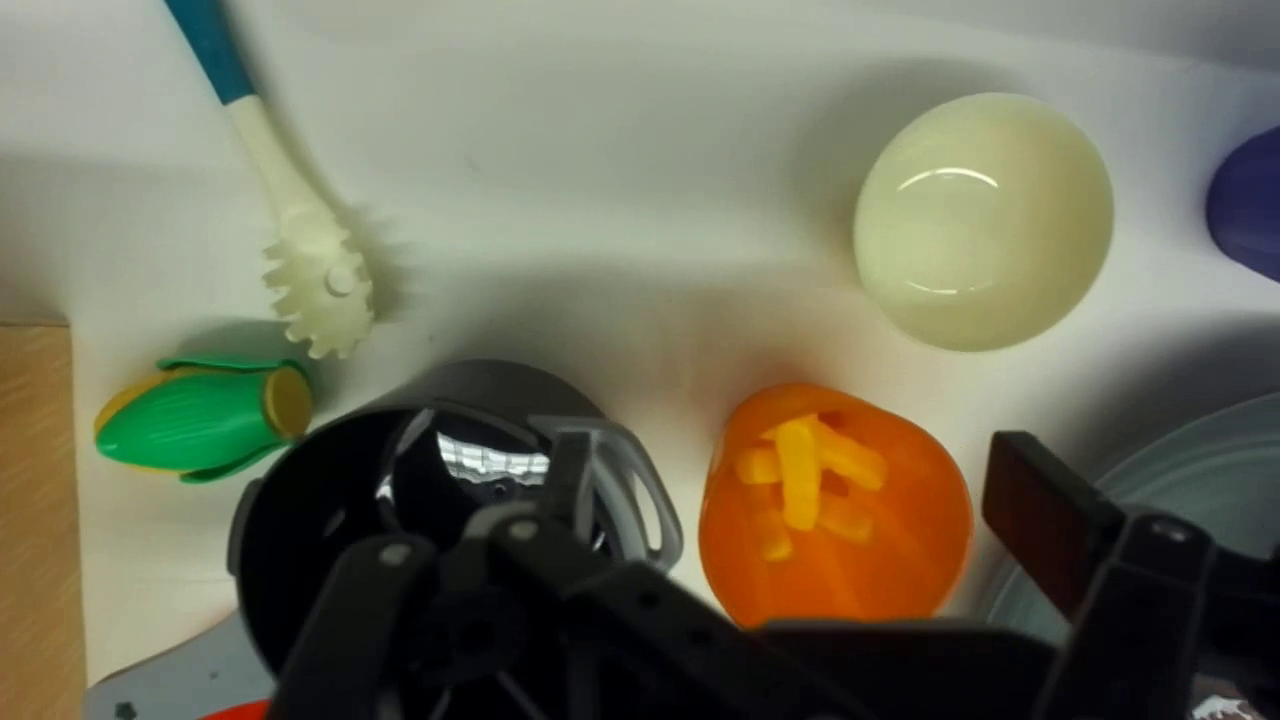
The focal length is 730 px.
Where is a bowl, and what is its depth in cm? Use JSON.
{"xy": [984, 216], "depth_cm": 24.9}
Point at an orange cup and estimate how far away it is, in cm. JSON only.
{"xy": [882, 576], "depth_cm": 22.4}
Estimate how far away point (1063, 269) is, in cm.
23.7
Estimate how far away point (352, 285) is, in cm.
26.3
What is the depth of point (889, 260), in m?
0.250
